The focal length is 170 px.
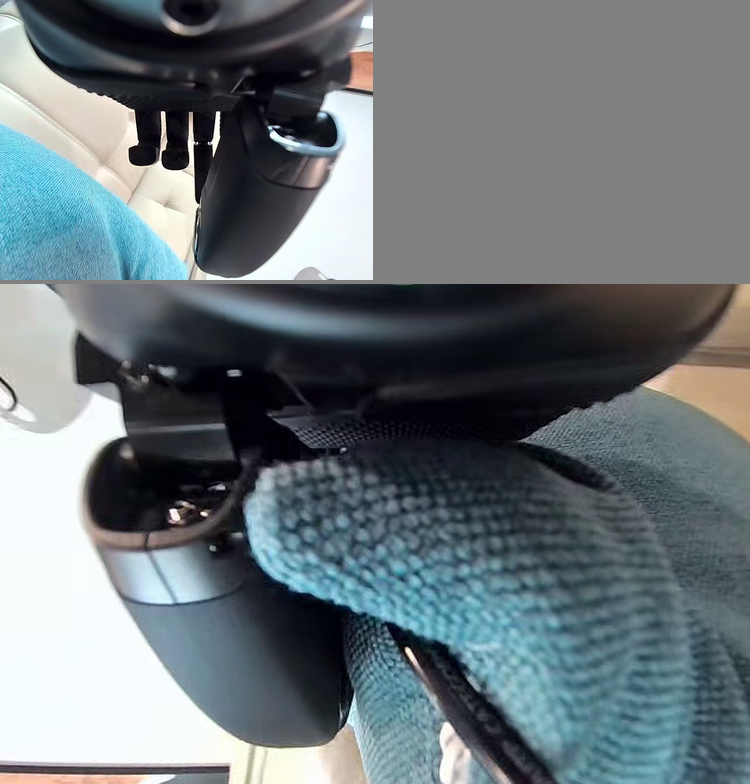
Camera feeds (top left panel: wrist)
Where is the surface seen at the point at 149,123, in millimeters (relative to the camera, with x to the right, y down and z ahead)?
(-33, -19, 128)

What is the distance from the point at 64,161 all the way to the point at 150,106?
0.302 feet

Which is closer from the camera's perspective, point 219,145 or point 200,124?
point 219,145

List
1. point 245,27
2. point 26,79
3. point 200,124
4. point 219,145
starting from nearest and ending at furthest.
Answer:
point 245,27 < point 219,145 < point 200,124 < point 26,79

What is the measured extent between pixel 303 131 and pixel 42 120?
470mm

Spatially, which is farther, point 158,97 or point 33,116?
point 33,116

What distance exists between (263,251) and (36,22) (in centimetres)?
8.9

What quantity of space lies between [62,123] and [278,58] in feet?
1.586

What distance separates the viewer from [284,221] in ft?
0.160

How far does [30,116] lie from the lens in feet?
1.130

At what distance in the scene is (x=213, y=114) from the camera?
0.404 feet

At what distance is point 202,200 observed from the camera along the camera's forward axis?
0.073 meters

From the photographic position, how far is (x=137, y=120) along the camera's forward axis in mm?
128

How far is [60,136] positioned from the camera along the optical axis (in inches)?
15.87

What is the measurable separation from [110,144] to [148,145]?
1.597 ft

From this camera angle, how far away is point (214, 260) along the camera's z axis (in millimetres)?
70

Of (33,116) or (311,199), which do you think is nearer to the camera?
(311,199)

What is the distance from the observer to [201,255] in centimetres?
7.8

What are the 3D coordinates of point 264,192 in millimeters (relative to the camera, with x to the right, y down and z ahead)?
(19, 11, 46)

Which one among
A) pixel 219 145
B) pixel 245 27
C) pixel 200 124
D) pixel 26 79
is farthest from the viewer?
pixel 26 79

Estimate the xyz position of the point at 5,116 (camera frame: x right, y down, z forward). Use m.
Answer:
(-0.348, -0.060, 0.314)

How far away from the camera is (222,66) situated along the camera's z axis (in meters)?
0.046

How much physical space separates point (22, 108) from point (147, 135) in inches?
14.43
